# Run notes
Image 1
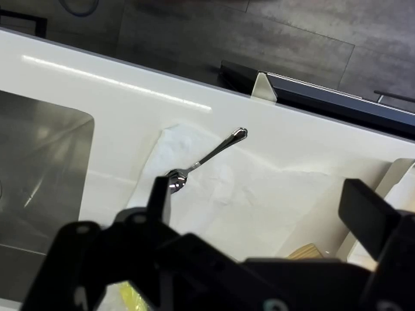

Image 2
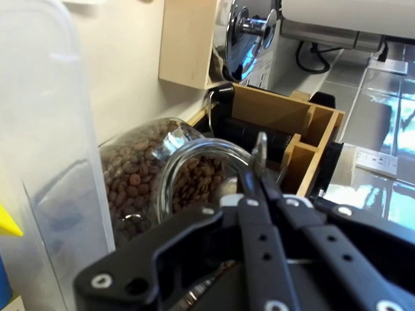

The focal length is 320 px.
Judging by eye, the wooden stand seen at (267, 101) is 549mm from the camera.
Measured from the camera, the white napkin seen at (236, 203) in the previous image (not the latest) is 529mm away.
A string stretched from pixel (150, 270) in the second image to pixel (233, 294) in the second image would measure 24mm.
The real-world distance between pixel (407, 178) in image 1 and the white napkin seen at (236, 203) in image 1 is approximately 279mm.
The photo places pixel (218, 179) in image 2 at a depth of 301mm.
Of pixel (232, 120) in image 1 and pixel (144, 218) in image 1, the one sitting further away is pixel (232, 120) in image 1.
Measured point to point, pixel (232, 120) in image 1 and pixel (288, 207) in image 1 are 176mm apart.
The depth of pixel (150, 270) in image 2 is 90mm.
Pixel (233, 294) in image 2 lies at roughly 83mm from the camera.
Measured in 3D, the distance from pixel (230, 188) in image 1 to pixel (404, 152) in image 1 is 276mm.
